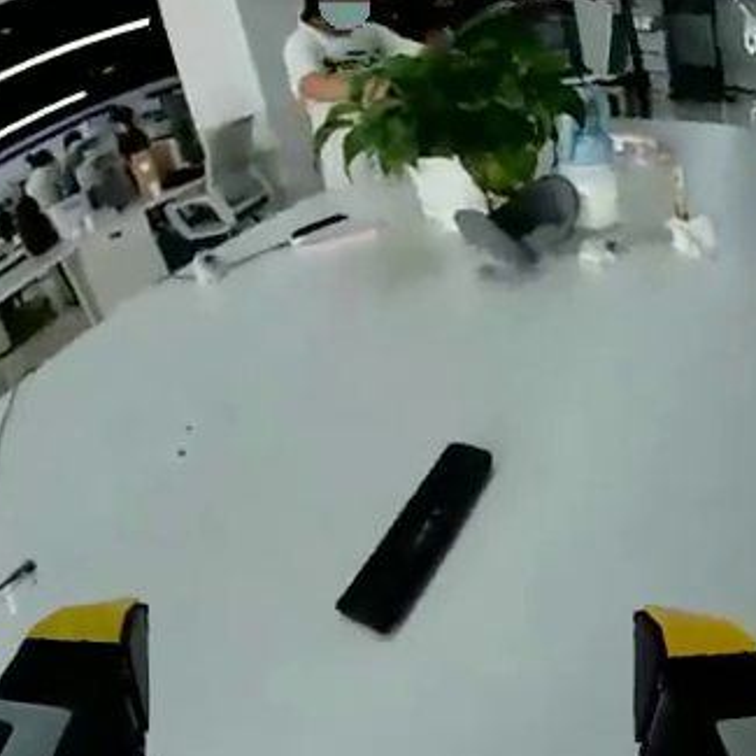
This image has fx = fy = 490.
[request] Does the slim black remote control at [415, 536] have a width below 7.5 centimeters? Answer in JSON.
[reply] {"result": true}
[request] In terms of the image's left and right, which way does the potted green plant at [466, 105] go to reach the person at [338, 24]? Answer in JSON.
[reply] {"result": "left"}
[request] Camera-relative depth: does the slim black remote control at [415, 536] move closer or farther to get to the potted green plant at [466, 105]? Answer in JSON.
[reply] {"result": "farther"}
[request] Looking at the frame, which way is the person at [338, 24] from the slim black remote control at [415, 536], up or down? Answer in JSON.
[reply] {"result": "up"}
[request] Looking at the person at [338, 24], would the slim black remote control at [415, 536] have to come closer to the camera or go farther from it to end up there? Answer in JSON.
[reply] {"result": "farther"}
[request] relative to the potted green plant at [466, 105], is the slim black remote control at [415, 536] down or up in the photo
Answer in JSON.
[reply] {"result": "down"}
